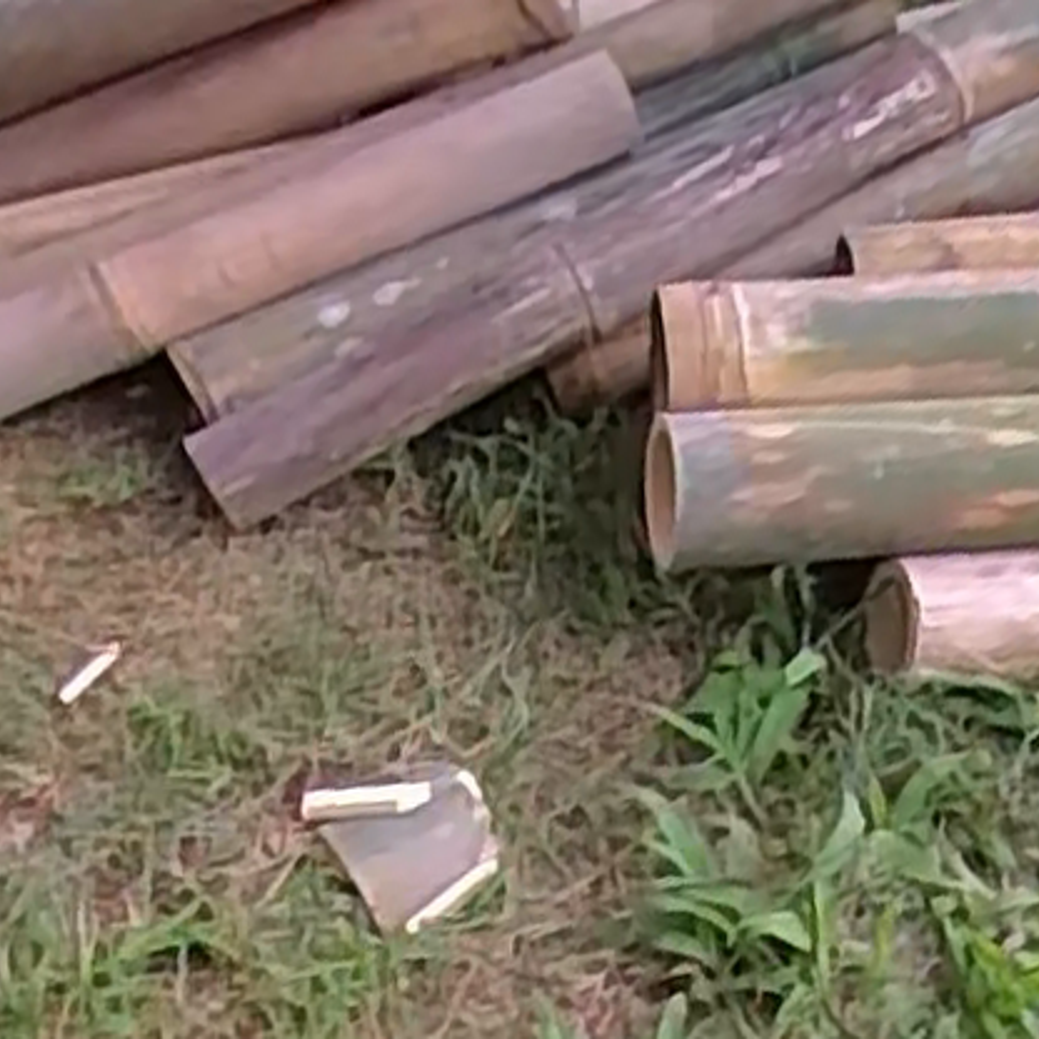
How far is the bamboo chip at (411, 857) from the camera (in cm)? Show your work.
Endpoints: (299, 818), (492, 818)
Actual size ≈ 8.3 cm
Apparent size = 492 - 299 = 193 px
Focal length ≈ 1680 px
Distance from the camera = focal length * actual size / apparent size = 1680 * 8.3 / 193 = 72.2 cm
